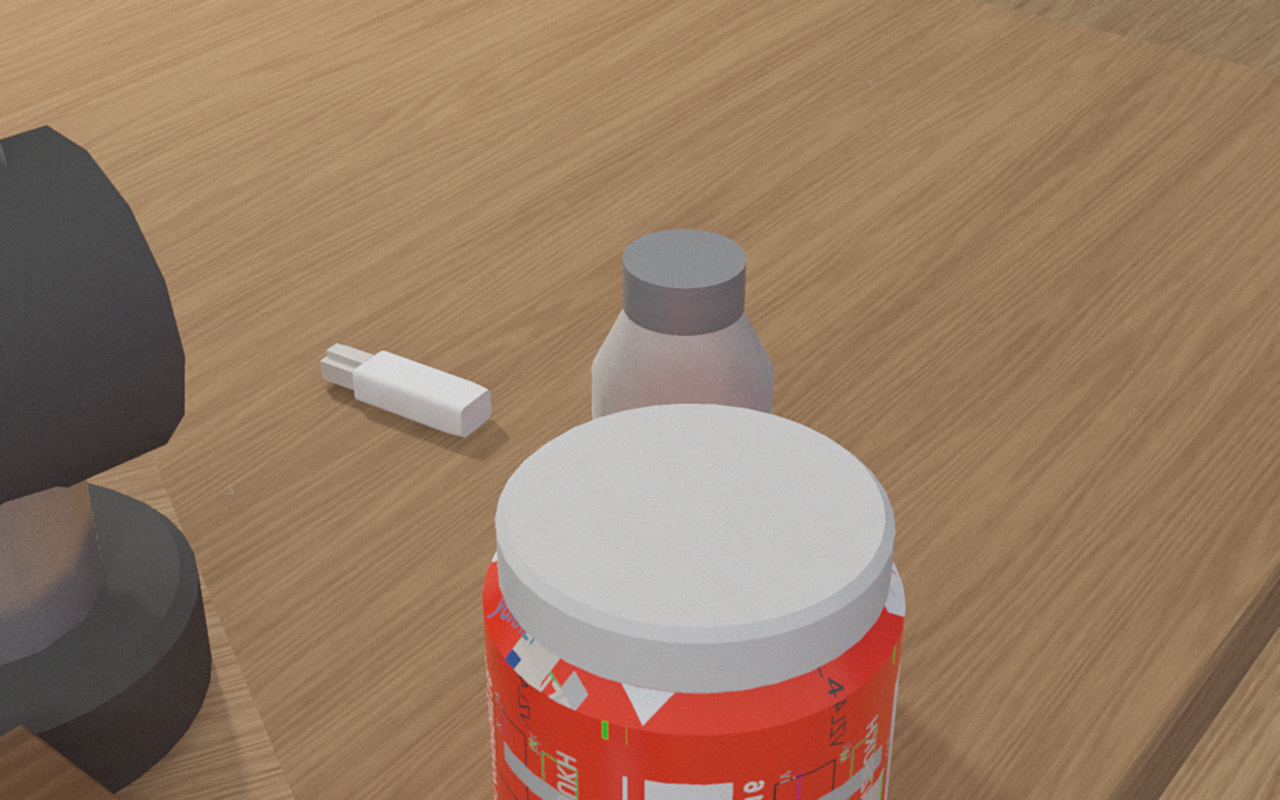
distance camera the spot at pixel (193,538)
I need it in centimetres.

53.6 centimeters

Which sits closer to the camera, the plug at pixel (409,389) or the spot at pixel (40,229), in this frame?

the spot at pixel (40,229)

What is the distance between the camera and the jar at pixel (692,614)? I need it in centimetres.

32.8 centimeters

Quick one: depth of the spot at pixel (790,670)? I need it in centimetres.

33.3 centimeters

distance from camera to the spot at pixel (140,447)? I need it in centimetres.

43.9 centimeters

